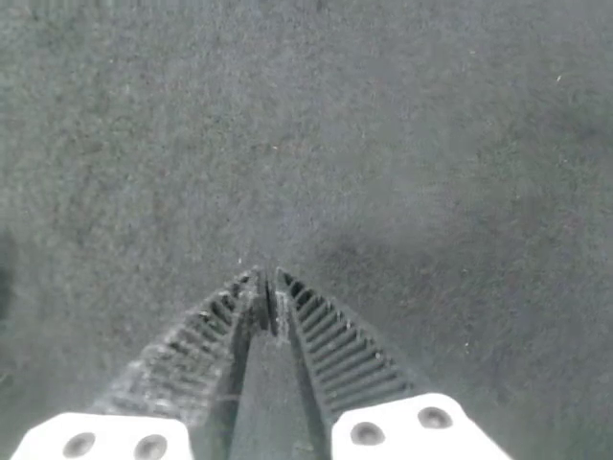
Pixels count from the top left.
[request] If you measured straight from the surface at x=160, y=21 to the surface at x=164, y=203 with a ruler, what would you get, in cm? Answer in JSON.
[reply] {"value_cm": 6.9}
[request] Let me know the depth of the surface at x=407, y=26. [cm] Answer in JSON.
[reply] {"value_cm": 16.7}
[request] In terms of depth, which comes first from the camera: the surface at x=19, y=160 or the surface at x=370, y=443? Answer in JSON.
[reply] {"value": "surface at x=370, y=443"}
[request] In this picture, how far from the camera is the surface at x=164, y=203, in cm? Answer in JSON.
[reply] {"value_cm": 15.8}
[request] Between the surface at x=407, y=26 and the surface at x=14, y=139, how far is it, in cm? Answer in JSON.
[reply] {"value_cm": 15.1}
